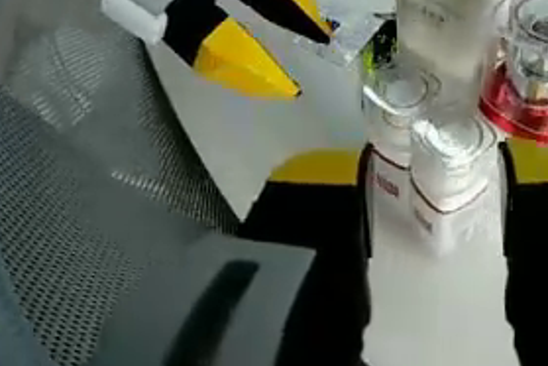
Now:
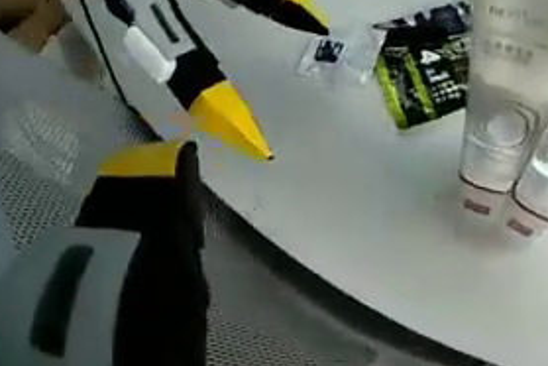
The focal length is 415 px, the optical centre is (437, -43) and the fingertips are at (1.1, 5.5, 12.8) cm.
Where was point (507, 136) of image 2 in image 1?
[404, 99]
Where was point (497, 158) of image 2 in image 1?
[397, 125]
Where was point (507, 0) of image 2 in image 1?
out of view
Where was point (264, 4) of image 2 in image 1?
out of view
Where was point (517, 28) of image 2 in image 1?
out of view
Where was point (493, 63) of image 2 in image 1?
[413, 27]
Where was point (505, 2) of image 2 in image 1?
out of view
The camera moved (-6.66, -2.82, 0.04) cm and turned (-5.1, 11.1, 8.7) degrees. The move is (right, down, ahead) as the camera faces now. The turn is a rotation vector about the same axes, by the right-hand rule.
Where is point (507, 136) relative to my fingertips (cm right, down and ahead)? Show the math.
Match in image 1: (404, 99)
Lens distortion: large, but it mostly cancels out here
Corrected for the turn = (404, 99) rotated by (5.1, -11.1, -8.7) degrees = (343, 72)
Shift in x = 343 - 507 = -164 px
Pixels from centre = 343 - 437 = -94 px
Depth = (focal length × move right - pixels from centre × move ahead) / shift = (415 × (-6.66) - (-94) × 0.04) / (-164) = (-2763.9 - (-3.76)) / (-164) = -2760.14 / (-164) = 16.8 cm
Right of the camera ≈ 3.1 cm
Down from the camera ≈ 7.9 cm
From the fingertips = (right, down, depth) - fingertips = (3.1, 7.9, 16.8) - (1.1, 5.5, 12.8) = (2.0, 2.4, 4.0) cm
Is that point where the fingertips would close? no
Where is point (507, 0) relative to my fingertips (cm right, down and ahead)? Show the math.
Match in image 1: out of view, so can't triangulate
Estimated depth ≈ 16.0 cm
Right of the camera = (x - centre x) × depth / focal length = (507 - 437) × 16.0 / 415 = 2.7 cm
Down from the camera = (y - centre y) × depth / focal length = (0 - (-43)) × 16.0 / 415 = 1.7 cm
From the fingertips = (right, down, depth) - fingertips = (2.7, 1.7, 16.0) - (1.1, 5.5, 12.8) = (1.6, -3.8, 3.2) cm
Is that point where the fingertips would close? no
